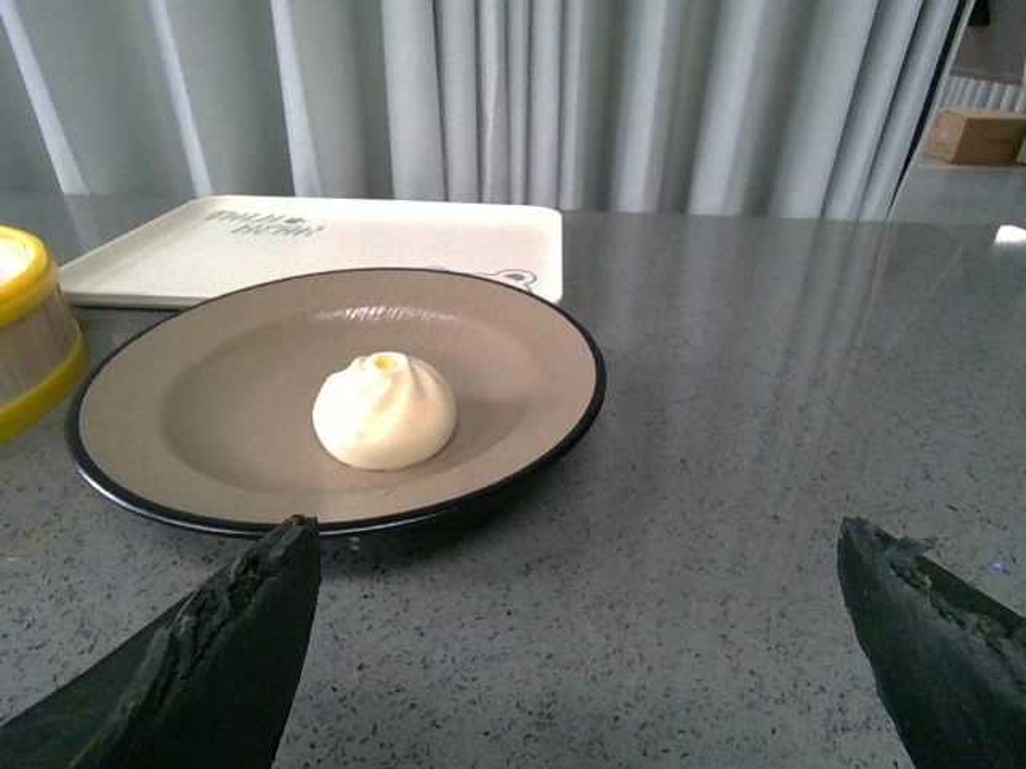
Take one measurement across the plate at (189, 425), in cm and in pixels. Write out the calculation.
Actual size ≈ 21.0 cm
Opposite edges: (74, 402), (601, 402)
Size in the image = 601 - 74 = 527 px
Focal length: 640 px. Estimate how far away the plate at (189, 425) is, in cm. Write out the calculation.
Distance = focal length × actual size / size in the image = 640 × 21.0 / 527 = 25.5 cm
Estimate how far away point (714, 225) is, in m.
0.67
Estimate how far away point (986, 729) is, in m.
0.07
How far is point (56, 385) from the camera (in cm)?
34.2
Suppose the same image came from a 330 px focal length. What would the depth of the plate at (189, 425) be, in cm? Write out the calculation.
Distance = focal length × actual size / size in the image = 330 × 21.0 / 527 = 13.1 cm
